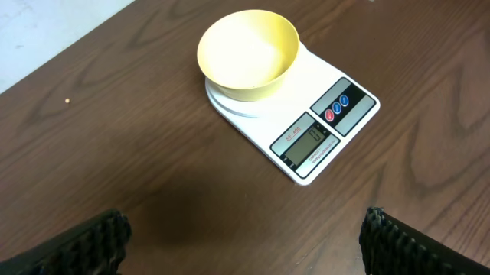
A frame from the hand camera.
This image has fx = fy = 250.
Input: Which way, and how far, should the hand shift sideways to be centered on the display at pixel <311, 138>? In inches, please. Answer in JSON. Positive means right.
Output: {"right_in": 3.1}
Input: Which way, and how far, should the hand shift sideways to be centered on the white scale at pixel <300, 124>? In inches, please. Answer in JSON. Use signs: + is right.
Output: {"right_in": 2.6}
Input: What's the camera depth reading for the pale yellow-green bowl at pixel <249, 44>? In inches, please. Answer in JSON.
Output: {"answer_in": 13.1}
Input: How far is the white scale at pixel <300, 124> in front of your fingers, counting only the direction they point? In inches, please. Answer in JSON.
Output: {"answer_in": 8.2}
Input: To aim straight at the pale yellow-green bowl at pixel <249, 44>, how far up or down in the tool frame should the gripper travel? In inches, please. Answer in JSON. Count up as positive.
Output: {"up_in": 1.5}
Input: What's the along-axis gap between the gripper tips and the display at pixel <311, 138>? In inches, please. Answer in JSON.
Output: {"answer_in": 7.7}
